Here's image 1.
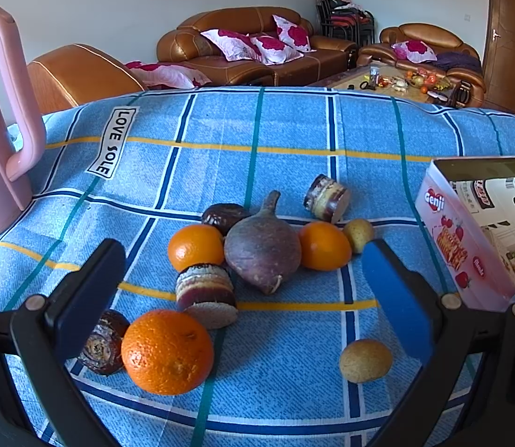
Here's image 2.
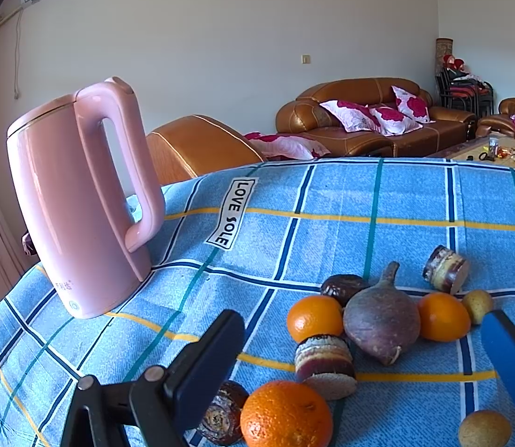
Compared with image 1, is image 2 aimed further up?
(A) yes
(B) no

A

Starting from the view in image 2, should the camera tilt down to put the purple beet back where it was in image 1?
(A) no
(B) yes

B

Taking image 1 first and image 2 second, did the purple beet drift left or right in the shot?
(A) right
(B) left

A

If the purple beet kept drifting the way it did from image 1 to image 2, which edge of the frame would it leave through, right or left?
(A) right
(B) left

A

